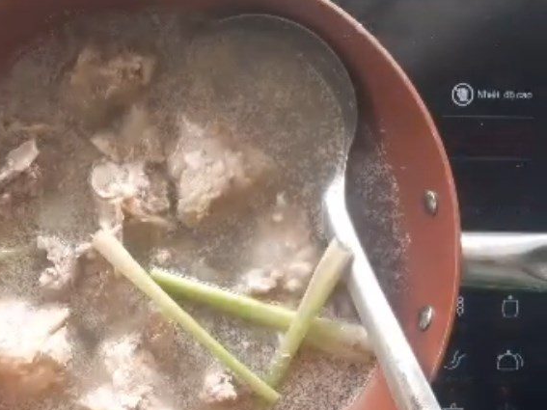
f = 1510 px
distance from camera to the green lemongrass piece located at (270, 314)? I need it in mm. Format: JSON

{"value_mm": 648}

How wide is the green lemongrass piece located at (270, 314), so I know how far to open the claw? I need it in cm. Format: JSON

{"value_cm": 1.0}

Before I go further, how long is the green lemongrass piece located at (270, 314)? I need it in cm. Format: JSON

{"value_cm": 10.0}

